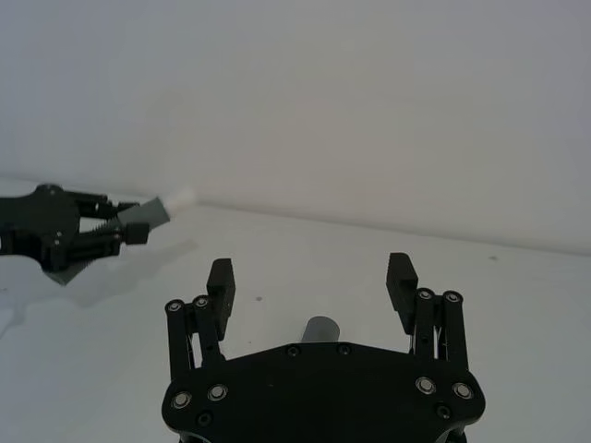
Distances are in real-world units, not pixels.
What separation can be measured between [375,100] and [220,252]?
233 millimetres

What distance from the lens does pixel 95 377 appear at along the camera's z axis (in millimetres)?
275

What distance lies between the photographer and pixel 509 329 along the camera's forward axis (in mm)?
331

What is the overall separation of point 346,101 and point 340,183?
9.7 cm

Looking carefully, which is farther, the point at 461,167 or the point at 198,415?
the point at 461,167

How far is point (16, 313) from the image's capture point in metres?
0.320

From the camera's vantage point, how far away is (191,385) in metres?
0.109

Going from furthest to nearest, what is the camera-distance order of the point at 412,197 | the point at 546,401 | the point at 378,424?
1. the point at 412,197
2. the point at 546,401
3. the point at 378,424

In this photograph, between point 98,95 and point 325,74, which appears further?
point 98,95

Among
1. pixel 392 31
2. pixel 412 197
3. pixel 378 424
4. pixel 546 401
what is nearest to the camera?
pixel 378 424

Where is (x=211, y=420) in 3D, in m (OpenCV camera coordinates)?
(-0.023, 0.055, 0.099)

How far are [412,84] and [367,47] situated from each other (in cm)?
5.6

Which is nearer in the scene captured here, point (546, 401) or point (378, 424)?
point (378, 424)

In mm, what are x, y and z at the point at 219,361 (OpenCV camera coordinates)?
(-27, 48, 123)

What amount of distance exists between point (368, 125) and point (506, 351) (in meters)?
0.251

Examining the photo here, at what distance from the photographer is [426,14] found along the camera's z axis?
1.042 ft

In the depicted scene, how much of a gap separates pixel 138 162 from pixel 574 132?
19.70 inches

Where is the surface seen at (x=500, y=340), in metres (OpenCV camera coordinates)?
(0.181, 0.106, 0.321)

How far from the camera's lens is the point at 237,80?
0.398 metres

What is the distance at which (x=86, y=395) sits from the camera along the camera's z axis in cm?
26.3

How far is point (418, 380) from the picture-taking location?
0.349 feet

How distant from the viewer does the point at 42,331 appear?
305mm

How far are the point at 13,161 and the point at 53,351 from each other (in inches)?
15.22
